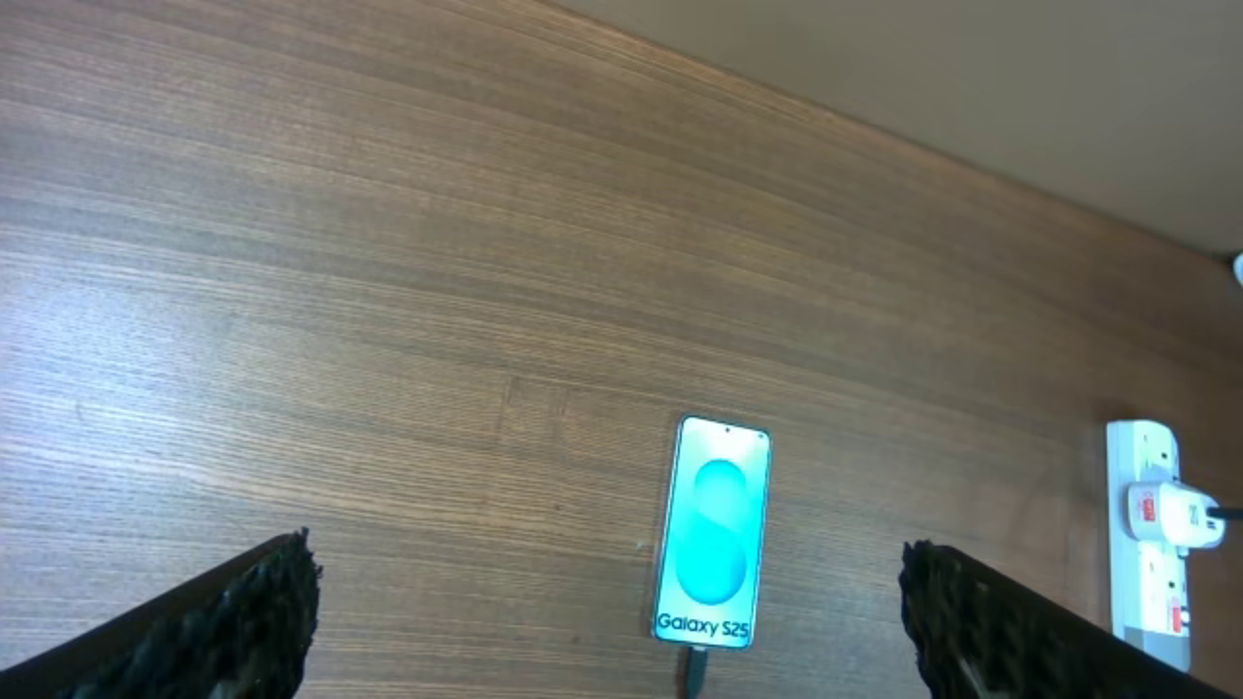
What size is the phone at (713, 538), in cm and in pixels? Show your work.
Actual size ~ 14.5 cm
Endpoints: (701, 645), (726, 424)
Apparent size = sqrt((726 - 701)**2 + (645 - 424)**2) = 222 px
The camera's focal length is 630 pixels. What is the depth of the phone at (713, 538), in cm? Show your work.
Depth = focal length * actual size / apparent size = 630 * 14.5 / 222 = 41.1 cm
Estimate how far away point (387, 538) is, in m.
0.366
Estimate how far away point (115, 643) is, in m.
0.061
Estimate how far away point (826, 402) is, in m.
0.477
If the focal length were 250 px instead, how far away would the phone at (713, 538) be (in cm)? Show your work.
Depth = focal length * actual size / apparent size = 250 * 14.5 / 222 = 16.3 cm
